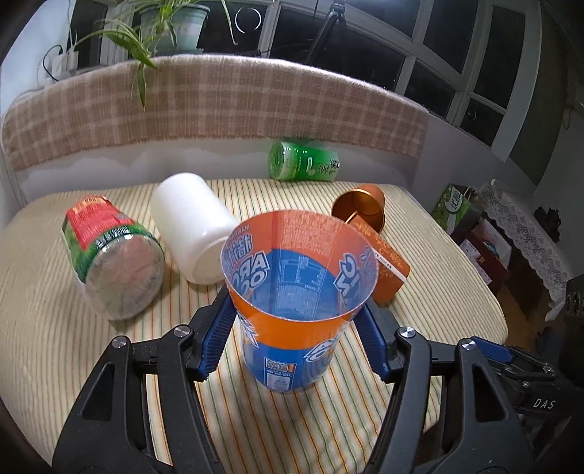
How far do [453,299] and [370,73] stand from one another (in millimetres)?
1289

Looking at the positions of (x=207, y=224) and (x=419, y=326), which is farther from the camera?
(x=419, y=326)

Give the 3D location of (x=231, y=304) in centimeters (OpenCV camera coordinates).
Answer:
(-2.9, 3.5, 10.0)

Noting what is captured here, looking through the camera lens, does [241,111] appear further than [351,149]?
No

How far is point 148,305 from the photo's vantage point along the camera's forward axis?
0.529 feet

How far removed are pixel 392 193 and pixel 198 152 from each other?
1.251ft

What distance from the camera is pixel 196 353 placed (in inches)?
2.59

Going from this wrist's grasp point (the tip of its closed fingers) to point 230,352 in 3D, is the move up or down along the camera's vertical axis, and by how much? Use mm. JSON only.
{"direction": "down", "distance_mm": 65}

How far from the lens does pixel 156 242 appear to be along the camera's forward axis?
0.15m

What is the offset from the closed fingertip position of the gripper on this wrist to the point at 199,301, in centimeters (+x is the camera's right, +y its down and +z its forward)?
(-8.4, 3.0, 5.5)

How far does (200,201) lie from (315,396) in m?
0.19

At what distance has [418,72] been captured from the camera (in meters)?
1.02

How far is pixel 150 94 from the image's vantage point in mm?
229

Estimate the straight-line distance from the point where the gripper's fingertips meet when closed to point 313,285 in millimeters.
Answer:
13

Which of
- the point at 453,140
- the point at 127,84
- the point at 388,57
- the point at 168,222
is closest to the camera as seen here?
the point at 168,222

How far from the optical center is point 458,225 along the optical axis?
62.1 centimetres

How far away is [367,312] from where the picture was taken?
0.09m

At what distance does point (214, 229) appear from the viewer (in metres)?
0.17

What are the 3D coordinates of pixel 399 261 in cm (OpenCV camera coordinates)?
(10.7, 3.1, 20.5)

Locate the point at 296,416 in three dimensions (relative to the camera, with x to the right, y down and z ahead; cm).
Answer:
(0.3, 14.3, 12.8)

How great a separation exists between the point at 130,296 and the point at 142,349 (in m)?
0.10

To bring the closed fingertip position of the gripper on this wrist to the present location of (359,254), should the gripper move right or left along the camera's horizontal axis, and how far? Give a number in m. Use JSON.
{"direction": "right", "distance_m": 0.034}

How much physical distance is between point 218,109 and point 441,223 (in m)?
0.78

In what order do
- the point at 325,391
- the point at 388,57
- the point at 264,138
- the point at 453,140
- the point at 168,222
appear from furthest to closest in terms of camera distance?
the point at 388,57 > the point at 453,140 > the point at 264,138 > the point at 168,222 > the point at 325,391

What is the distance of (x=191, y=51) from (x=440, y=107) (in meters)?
1.79

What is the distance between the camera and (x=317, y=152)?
367mm

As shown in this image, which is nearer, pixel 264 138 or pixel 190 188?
pixel 190 188
